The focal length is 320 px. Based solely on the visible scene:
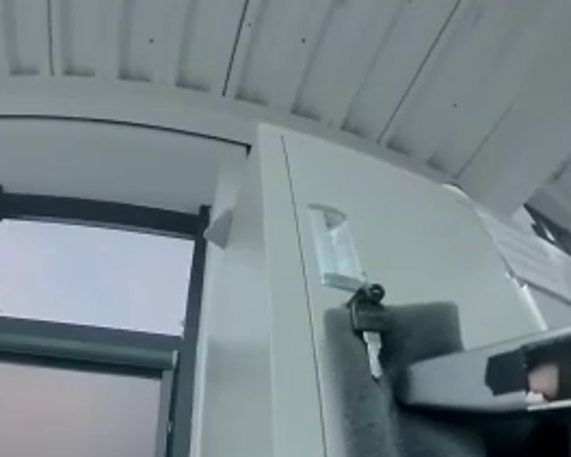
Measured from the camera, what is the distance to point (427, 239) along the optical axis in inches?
14.80

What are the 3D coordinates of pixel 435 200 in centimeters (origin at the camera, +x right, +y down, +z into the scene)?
(21.4, -4.9, 47.7)

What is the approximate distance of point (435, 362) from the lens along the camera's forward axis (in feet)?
0.503

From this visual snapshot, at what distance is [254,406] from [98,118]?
1.373 meters

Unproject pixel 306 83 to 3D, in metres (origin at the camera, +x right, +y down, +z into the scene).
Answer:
(0.091, -0.630, 1.485)

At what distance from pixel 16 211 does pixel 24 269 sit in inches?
13.87

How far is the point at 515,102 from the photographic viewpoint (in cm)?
149.1

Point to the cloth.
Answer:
[401,434]

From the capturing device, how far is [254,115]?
1424mm

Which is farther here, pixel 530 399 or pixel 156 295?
pixel 156 295

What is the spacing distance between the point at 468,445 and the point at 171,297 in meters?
1.130

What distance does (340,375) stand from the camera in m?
0.174

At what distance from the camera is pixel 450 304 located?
19.2 centimetres

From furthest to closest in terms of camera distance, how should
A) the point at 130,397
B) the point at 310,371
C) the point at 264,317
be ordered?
the point at 130,397 > the point at 264,317 > the point at 310,371

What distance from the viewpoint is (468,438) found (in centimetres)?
13.1

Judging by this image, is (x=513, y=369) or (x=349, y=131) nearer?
(x=513, y=369)

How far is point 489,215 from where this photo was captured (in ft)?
1.765

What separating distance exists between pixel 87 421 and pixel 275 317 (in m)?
0.884
